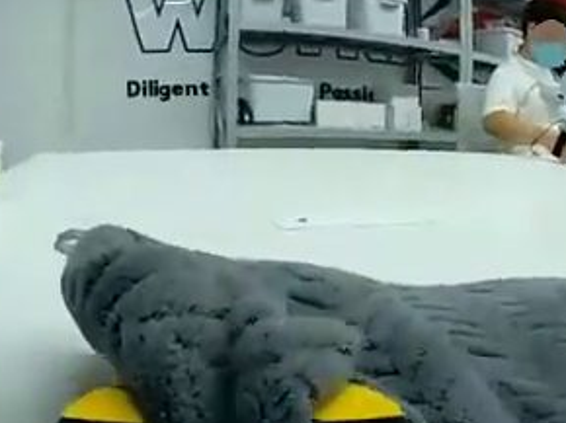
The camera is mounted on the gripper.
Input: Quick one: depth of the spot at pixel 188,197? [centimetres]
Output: Somewhere near 53 cm.
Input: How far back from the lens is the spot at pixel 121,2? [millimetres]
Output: Depth: 2223 mm.
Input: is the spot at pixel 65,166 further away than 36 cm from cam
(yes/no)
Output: Yes
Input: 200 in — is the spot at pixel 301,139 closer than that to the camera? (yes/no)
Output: Yes
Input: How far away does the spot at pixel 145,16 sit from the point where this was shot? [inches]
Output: Its depth is about 91 in.
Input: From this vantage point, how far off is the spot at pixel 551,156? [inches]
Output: I'd say 49 in.
